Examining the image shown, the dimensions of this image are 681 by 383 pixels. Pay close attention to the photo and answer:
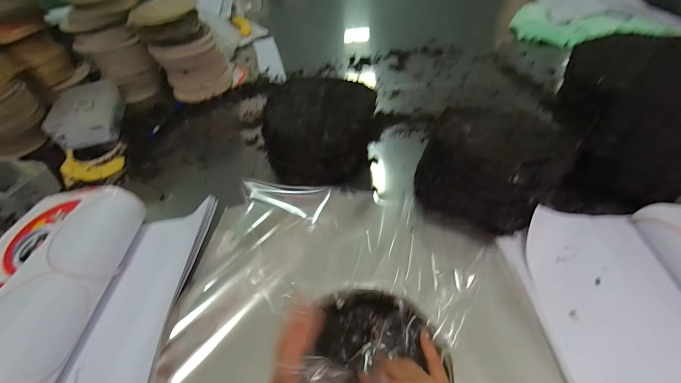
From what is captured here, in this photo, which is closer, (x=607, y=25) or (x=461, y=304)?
(x=461, y=304)

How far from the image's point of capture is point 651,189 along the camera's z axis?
0.506 meters

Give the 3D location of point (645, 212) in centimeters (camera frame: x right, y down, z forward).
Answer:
(45.6, 3.1, 49.0)

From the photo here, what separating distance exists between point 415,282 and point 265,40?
919 millimetres

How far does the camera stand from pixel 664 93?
427 mm

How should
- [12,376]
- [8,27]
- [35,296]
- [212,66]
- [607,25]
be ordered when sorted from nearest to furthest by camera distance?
[12,376] < [35,296] < [8,27] < [212,66] < [607,25]

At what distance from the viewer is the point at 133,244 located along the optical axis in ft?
1.714

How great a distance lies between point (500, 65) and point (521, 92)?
11.2cm

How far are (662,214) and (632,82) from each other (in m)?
0.198

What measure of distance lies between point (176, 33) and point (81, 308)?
536 mm

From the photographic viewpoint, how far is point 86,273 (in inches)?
17.68

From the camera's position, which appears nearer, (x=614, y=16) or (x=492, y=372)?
(x=492, y=372)

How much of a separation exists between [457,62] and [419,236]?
641 millimetres

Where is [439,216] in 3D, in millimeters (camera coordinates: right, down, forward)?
(152, 39, 504)

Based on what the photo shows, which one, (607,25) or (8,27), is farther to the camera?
(607,25)

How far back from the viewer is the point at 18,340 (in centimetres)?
37.1

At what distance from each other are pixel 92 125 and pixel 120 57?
17.7cm

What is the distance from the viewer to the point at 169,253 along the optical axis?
1.649 feet

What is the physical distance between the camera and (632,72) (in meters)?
0.448

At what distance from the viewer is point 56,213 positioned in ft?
1.611

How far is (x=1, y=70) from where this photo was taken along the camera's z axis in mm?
549

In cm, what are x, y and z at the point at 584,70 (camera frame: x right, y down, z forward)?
(35.8, -17.8, 48.1)

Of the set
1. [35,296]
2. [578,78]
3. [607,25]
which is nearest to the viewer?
[35,296]
